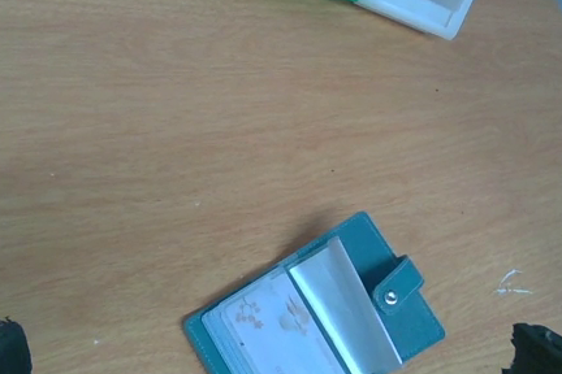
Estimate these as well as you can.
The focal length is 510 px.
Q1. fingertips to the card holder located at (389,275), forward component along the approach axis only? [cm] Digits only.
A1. 20.1

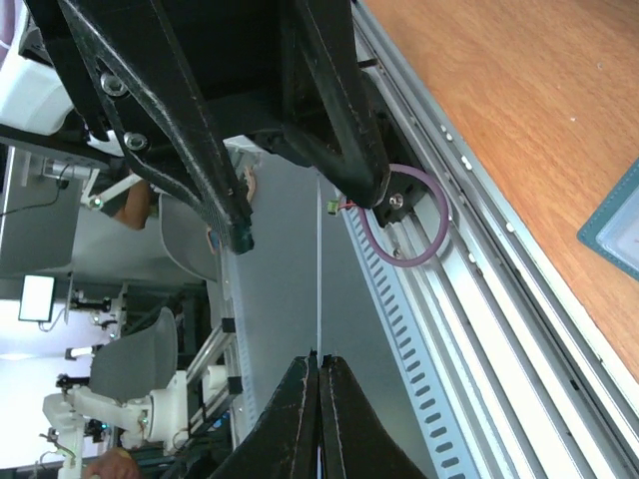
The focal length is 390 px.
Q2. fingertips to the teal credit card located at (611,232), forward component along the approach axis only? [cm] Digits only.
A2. 12.8

